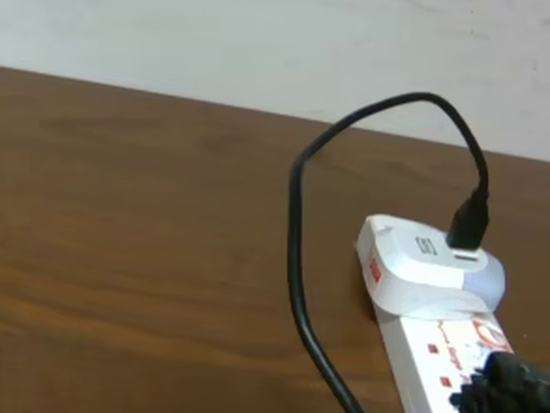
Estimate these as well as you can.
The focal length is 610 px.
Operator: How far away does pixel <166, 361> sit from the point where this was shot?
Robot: Around 12.4 inches.
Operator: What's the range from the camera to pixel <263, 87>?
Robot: Around 24.3 inches.
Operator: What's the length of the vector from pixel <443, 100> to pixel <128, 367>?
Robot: Around 16.0 inches.
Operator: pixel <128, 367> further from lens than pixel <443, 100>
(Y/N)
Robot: N.
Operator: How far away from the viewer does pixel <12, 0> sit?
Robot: Around 21.6 inches.
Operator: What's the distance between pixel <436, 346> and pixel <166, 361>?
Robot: Around 5.6 inches.
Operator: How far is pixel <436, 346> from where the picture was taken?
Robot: Around 13.6 inches.
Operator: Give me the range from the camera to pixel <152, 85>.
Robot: Around 23.9 inches.
